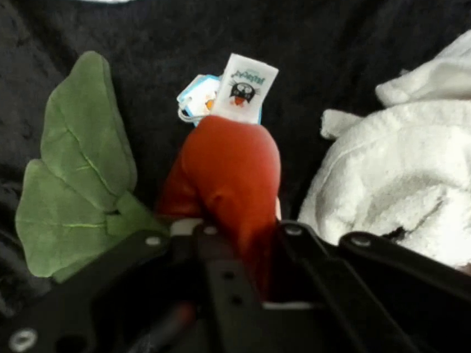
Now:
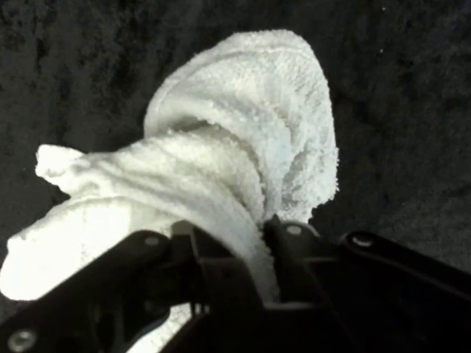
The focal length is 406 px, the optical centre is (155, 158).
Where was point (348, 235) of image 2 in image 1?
on the gripper
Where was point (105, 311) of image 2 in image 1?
on the gripper
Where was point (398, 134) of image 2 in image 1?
out of view
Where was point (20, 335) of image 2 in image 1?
on the gripper
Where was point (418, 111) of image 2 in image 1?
out of view
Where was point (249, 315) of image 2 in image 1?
on the gripper
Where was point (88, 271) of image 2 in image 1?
on the gripper
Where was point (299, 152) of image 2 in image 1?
out of view
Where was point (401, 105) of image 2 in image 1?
out of view
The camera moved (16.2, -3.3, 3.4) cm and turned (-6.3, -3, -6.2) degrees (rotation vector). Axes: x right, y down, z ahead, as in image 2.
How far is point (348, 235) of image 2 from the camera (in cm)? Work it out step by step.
In image 1: it moves with the camera, so can't triangulate
Depth ≈ 12.3 cm
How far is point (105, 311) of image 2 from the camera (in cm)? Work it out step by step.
In image 1: it moves with the camera, so can't triangulate
Depth ≈ 9.7 cm
